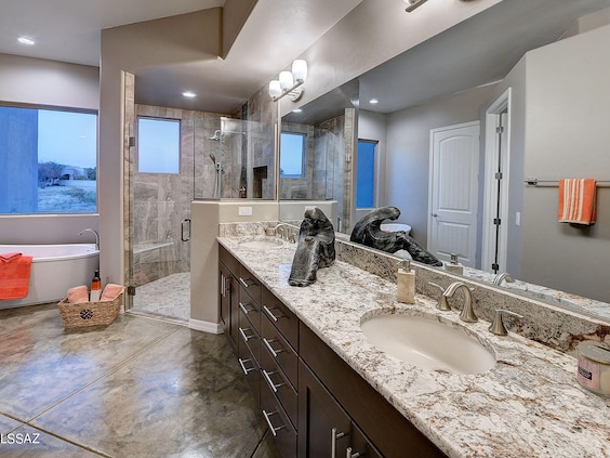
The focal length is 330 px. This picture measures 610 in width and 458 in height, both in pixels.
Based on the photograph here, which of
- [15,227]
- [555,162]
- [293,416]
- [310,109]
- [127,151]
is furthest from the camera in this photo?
[15,227]

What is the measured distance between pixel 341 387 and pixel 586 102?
0.96m

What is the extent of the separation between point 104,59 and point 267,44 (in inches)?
68.1

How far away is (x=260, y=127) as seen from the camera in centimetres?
340

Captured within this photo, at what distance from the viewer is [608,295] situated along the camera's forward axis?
852 mm

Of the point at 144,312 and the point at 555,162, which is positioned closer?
the point at 555,162

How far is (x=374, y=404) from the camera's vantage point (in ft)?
2.50

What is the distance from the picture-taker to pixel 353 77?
1.98 m

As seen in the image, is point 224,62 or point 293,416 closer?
point 293,416

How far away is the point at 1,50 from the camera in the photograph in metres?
3.52

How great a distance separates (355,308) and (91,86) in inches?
177

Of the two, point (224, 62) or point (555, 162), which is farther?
point (224, 62)

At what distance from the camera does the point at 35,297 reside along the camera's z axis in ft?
10.8

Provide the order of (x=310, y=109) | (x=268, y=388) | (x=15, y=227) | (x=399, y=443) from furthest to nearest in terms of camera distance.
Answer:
(x=15, y=227)
(x=310, y=109)
(x=268, y=388)
(x=399, y=443)

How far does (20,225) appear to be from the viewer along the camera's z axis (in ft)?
12.4

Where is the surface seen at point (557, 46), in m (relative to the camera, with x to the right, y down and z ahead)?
(0.68, -0.49, 0.91)

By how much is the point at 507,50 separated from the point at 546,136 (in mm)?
321

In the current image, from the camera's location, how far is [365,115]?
1728 mm

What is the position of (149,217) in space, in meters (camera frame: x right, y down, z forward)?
(-2.14, -0.16, 4.46)

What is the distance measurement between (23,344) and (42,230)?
1894mm

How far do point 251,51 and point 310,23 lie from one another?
67 cm

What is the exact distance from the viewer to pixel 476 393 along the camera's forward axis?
27.5 inches

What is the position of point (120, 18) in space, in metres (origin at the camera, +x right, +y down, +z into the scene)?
(-1.68, -1.90, 2.92)
